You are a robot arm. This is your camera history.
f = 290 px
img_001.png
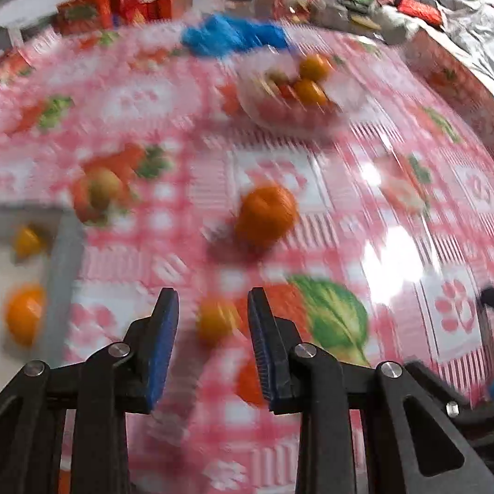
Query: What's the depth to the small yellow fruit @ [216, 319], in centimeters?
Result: 14.1
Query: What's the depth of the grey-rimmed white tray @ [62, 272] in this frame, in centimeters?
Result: 14.7
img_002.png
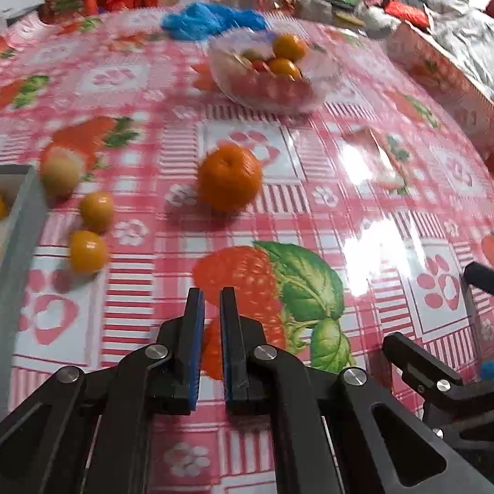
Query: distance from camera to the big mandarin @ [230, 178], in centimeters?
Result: 15.8
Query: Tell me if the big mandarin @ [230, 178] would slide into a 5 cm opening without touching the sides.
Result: yes
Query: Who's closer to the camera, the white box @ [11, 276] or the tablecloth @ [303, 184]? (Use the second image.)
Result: white box
